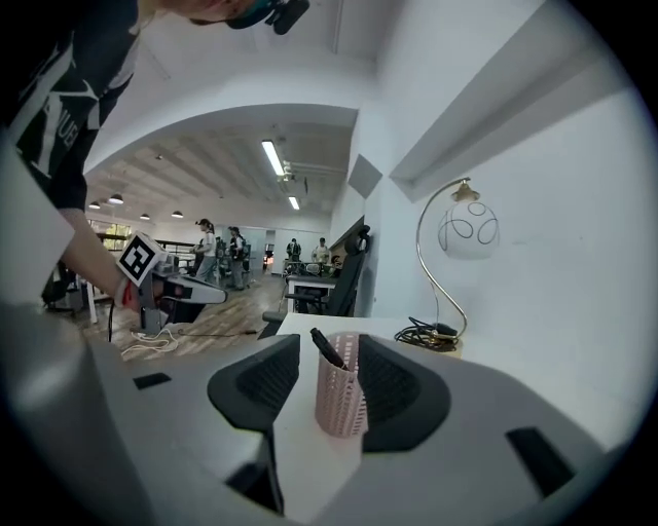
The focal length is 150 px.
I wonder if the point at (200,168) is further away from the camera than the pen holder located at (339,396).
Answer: Yes
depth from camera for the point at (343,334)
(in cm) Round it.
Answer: Somewhere near 19 cm.
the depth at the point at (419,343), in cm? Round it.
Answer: The point at (419,343) sits about 30 cm away.
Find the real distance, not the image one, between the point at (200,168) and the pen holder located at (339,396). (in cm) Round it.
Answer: Best guess: 560 cm.
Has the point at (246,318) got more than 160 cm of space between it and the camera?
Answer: Yes
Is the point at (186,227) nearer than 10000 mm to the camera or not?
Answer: Yes
